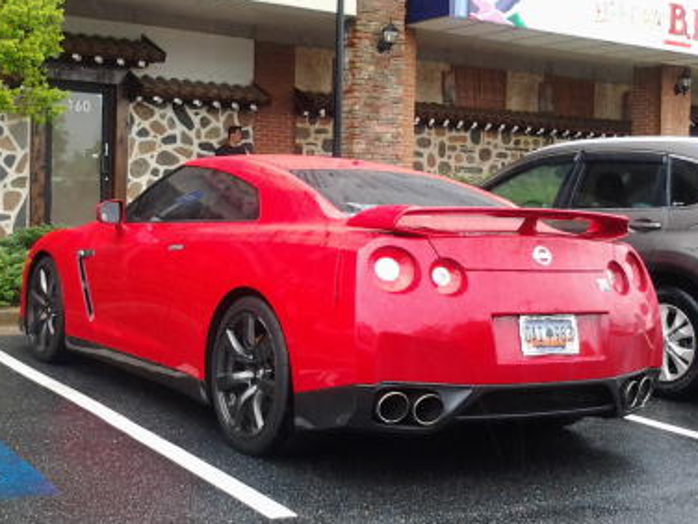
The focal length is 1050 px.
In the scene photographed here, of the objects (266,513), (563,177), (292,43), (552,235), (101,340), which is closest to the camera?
(266,513)

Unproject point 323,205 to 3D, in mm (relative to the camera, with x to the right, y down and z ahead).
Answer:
(-118, -267, 4945)

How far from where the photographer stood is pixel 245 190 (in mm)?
5478

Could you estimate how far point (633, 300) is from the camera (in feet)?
16.3

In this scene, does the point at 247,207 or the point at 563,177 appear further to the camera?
the point at 563,177

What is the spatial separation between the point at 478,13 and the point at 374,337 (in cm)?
1136

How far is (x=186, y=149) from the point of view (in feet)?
53.3

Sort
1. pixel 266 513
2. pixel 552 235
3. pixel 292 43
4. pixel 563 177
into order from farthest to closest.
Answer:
pixel 292 43 > pixel 563 177 > pixel 552 235 > pixel 266 513

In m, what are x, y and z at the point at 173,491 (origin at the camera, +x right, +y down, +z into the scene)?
(-0.73, 0.95, 4.41)

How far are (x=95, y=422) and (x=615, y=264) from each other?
280 centimetres

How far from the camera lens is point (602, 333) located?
474 cm

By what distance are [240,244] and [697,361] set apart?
317 centimetres

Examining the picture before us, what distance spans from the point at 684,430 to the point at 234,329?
264cm

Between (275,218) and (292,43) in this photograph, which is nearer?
(275,218)

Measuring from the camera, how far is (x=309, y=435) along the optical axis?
15.7ft

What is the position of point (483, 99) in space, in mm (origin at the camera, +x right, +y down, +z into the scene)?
(2497, -3018, 19474)

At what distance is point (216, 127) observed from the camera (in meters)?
16.5

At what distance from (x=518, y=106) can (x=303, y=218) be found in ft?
51.6

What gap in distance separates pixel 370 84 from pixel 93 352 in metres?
9.27

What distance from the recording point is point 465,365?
4.40m

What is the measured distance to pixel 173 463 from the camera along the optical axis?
190 inches

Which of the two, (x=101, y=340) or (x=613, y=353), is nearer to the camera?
(x=613, y=353)

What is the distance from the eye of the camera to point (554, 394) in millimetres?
4604
